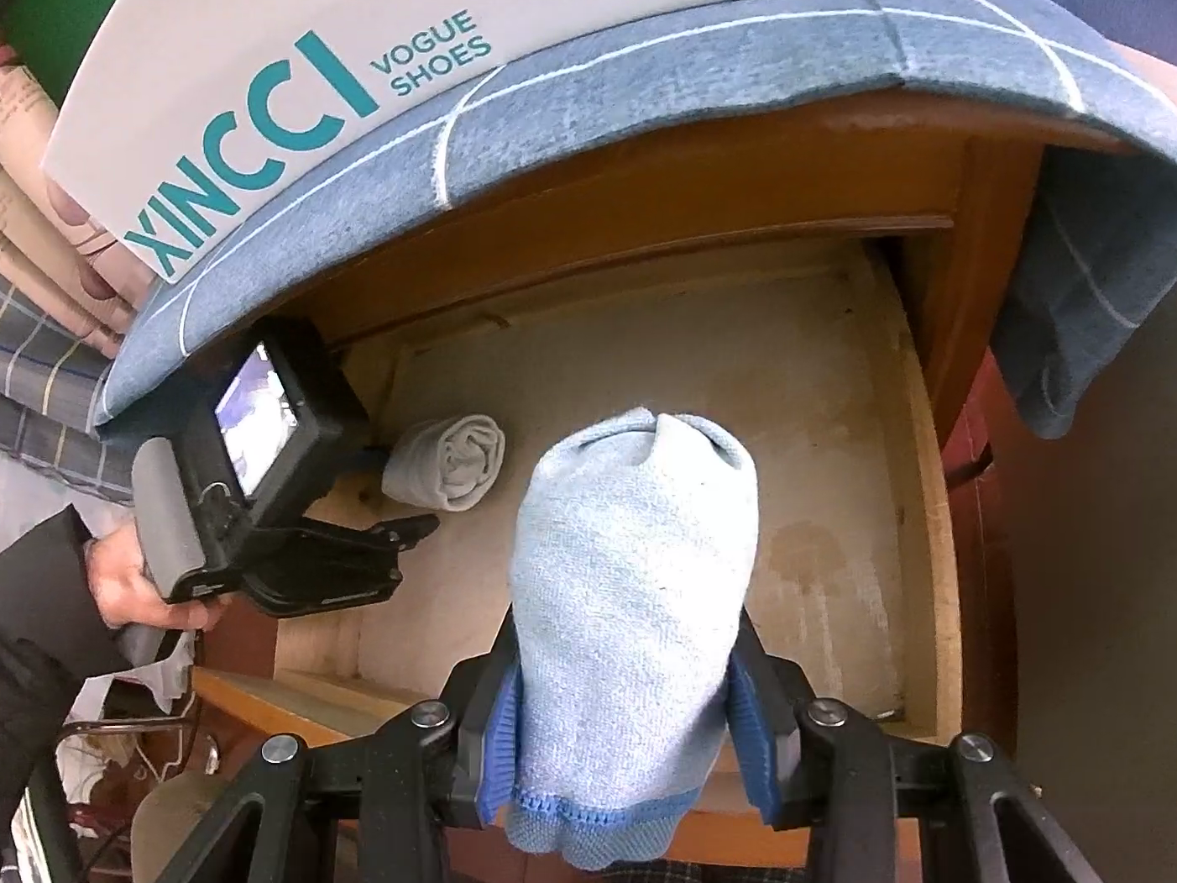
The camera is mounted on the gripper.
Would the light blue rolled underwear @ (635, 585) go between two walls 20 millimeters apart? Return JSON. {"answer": false}
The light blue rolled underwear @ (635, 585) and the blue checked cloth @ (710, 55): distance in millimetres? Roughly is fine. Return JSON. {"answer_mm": 94}
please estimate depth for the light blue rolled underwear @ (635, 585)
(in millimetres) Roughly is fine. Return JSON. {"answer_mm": 85}
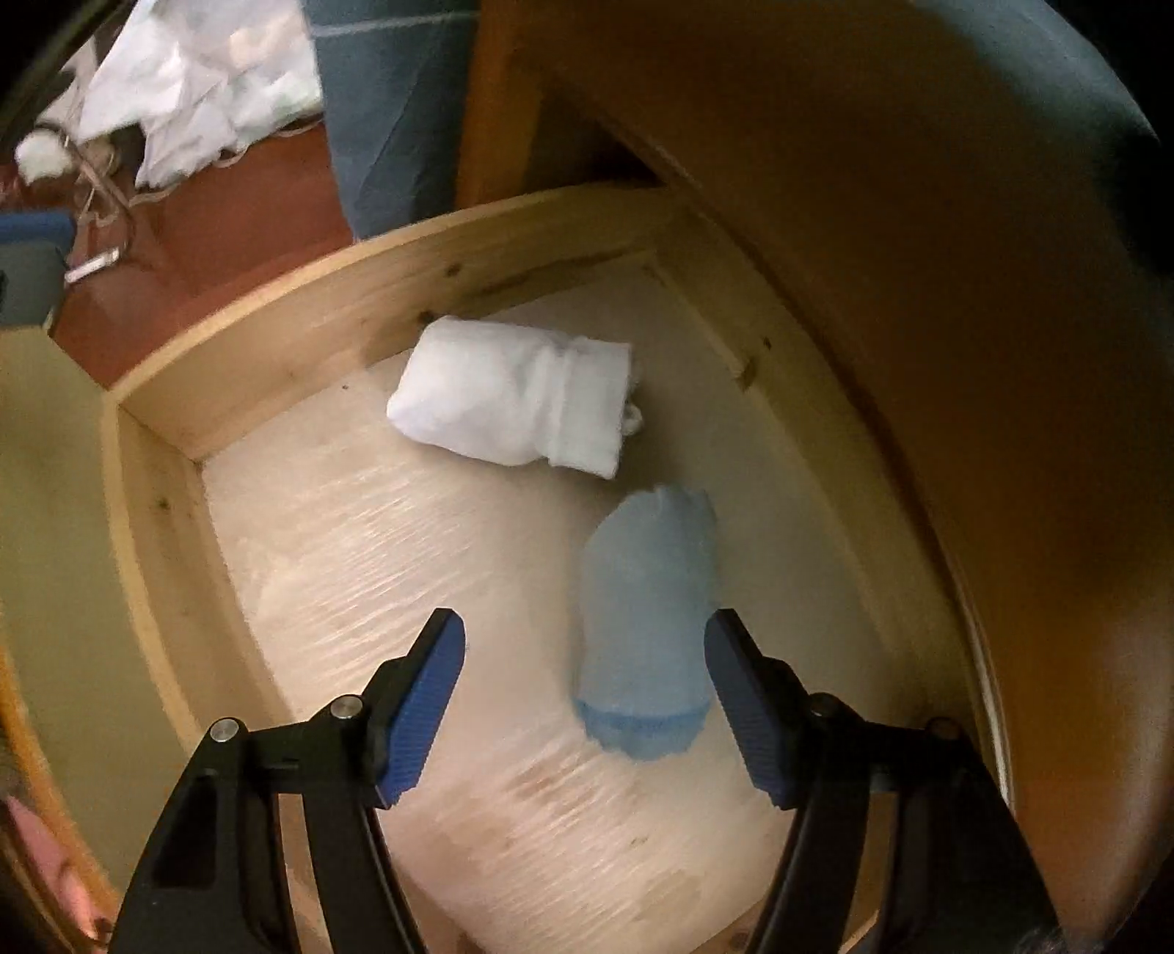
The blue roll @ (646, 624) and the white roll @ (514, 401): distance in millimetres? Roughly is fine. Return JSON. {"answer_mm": 89}
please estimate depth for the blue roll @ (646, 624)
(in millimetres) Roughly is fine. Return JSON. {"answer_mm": 147}
